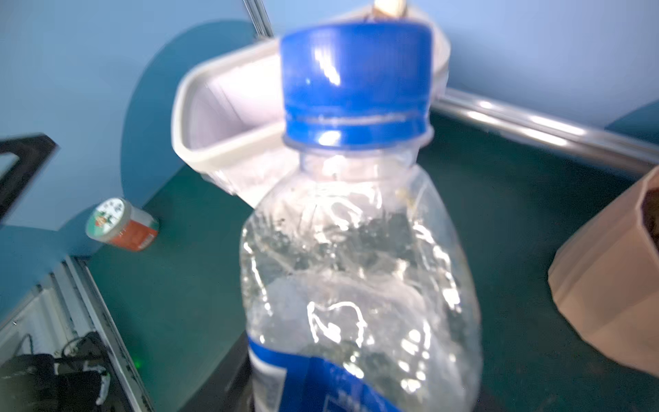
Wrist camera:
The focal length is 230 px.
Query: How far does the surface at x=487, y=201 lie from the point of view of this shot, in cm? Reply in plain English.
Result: The camera sees the surface at x=487, y=201 at a depth of 40.3 cm.
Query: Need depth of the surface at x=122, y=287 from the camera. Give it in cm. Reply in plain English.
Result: The camera is separated from the surface at x=122, y=287 by 47.3 cm.
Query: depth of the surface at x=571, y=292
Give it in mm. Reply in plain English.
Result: The depth of the surface at x=571, y=292 is 285 mm.
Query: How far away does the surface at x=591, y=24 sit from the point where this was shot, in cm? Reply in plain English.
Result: Along the camera's viewing axis, the surface at x=591, y=24 is 27.7 cm out.
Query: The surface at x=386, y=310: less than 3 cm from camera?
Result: no
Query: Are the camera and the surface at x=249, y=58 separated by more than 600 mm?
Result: no
